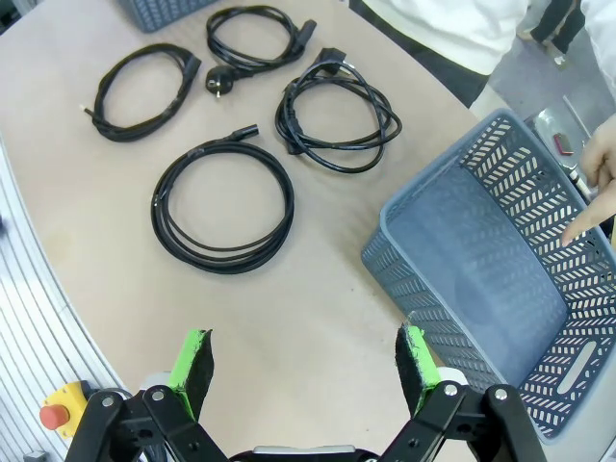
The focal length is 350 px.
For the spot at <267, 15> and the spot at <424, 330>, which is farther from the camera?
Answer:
The spot at <267, 15>.
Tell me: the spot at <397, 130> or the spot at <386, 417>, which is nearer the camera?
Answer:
The spot at <386, 417>.
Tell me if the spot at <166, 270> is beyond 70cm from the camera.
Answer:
Nope.
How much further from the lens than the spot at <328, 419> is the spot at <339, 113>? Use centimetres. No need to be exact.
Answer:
About 10cm.
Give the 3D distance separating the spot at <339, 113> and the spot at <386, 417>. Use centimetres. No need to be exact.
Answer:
About 39cm.
